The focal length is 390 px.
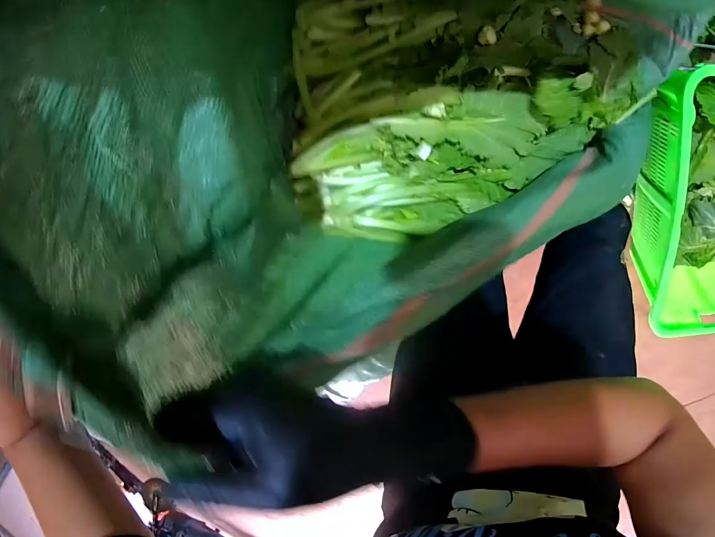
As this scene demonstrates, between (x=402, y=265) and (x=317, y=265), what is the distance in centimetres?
16.4

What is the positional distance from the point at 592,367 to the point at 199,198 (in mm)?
505

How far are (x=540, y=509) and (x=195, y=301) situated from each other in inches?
12.96

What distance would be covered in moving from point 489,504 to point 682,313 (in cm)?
93.9

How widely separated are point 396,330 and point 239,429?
0.171 meters

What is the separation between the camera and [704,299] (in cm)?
80.8

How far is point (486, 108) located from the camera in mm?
437

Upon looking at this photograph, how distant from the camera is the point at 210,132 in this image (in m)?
0.225

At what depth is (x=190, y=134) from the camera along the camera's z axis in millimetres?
218

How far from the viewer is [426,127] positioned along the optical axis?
1.447ft

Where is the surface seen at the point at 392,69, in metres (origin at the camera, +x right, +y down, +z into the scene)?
(0.034, -0.230, 0.409)

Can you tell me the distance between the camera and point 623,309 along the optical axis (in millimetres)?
534

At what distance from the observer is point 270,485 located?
15.0 centimetres

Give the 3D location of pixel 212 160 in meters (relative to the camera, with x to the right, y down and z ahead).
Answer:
(-0.094, -0.066, 0.229)

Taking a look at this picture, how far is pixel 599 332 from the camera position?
1.614ft

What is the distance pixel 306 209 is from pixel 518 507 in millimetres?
425

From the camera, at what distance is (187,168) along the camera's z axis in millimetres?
221

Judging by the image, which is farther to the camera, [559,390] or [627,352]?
[627,352]

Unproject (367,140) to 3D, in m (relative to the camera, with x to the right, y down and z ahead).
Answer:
(0.009, -0.149, 0.440)
